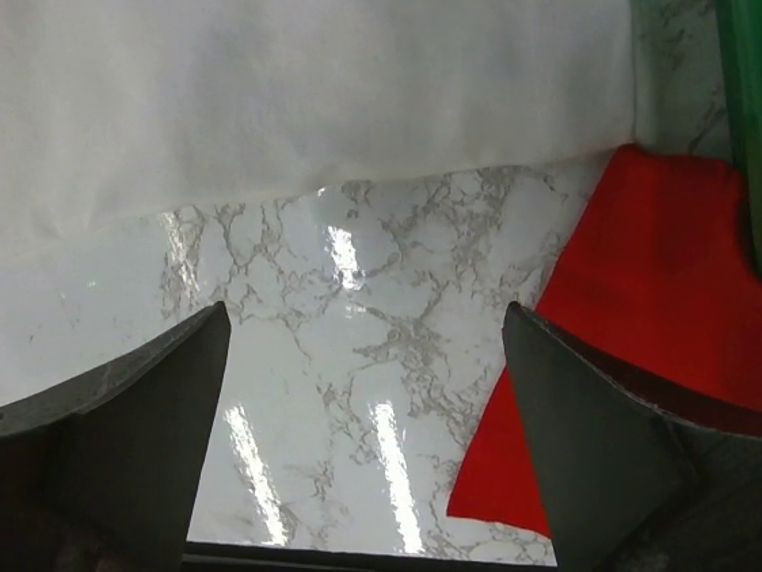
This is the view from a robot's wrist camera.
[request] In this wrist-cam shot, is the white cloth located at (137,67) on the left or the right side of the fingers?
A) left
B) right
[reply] A) left
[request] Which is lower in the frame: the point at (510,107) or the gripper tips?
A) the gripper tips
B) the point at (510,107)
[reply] A) the gripper tips
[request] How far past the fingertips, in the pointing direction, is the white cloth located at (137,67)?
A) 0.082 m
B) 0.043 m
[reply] A) 0.082 m
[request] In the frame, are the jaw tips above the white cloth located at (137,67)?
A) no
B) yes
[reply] A) no
